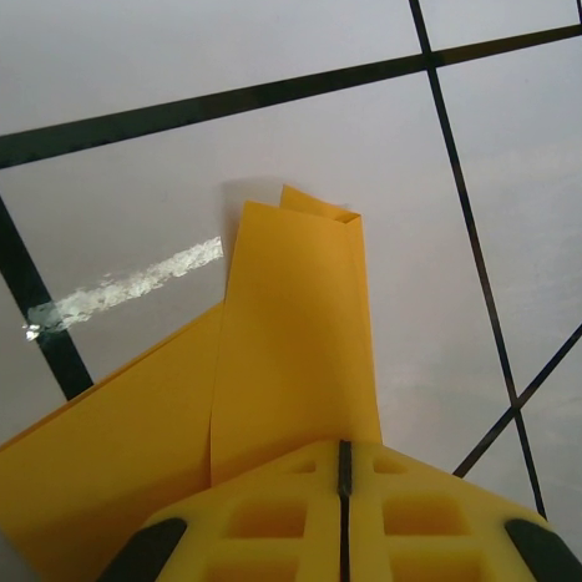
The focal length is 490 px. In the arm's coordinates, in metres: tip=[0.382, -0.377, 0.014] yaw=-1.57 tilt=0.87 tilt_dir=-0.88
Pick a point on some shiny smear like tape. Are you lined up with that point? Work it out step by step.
Shiny smear like tape: pixel (130, 287)
Spot straight below the gripper: (325, 458)
Gap right in the image: about -0.039 m
Gap up in the image: about 0.033 m
Image right, in the arm's axes = (cos(yaw), sin(yaw)) = (cos(-1.57), sin(-1.57)) = (0.001, -1.000)
Image up, in the arm's axes = (-sin(yaw), cos(yaw)) = (1.000, 0.001)
Move = gap right * image right + gap up * image up = -0.039 * (0.001, -1.000) + 0.033 * (1.000, 0.001) = (0.033, 0.039) m
Goal = tip + move = (0.382, -0.377) + (0.033, 0.039) = (0.415, -0.338) m
Distance to move = sqrt(0.033^2 + 0.039^2) = 0.051 m
Lined up (within 0.02 m)? 0.051 >= 0.02, so no
